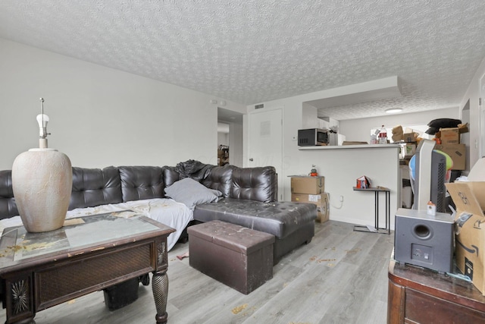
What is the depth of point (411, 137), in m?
4.95
